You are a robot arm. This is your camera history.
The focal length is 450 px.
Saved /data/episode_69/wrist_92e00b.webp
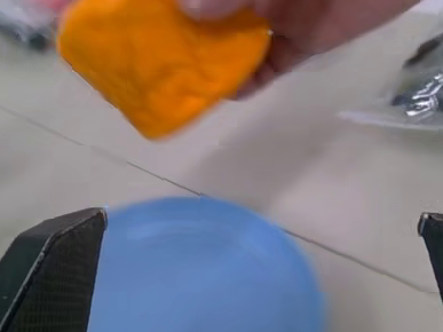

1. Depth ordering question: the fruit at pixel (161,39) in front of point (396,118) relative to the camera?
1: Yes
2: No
1
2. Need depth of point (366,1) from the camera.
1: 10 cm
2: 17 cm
2
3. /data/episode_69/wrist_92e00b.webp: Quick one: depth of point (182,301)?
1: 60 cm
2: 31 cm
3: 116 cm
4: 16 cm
2
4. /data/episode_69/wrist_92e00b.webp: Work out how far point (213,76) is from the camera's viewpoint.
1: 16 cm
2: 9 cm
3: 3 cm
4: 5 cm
1
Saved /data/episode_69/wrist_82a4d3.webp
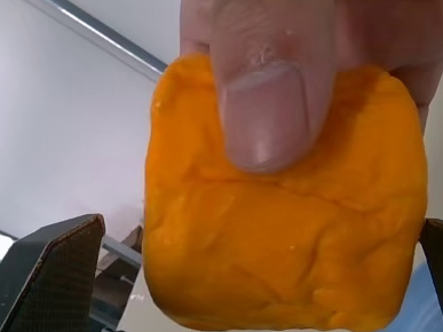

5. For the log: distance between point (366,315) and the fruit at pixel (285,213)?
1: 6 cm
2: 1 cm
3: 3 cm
3
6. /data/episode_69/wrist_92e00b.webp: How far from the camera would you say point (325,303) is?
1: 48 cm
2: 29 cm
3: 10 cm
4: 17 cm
2
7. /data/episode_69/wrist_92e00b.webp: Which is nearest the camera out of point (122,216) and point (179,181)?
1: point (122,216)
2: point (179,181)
1
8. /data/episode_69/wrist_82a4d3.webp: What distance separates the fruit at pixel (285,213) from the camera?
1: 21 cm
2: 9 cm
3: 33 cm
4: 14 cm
2
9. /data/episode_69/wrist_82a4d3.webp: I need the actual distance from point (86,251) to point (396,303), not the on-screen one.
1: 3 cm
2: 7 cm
2
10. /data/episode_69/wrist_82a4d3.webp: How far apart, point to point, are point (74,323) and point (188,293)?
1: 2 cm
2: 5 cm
1
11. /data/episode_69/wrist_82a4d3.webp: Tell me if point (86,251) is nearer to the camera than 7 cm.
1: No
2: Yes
1
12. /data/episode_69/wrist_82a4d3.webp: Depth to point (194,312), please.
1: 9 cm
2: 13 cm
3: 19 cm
1
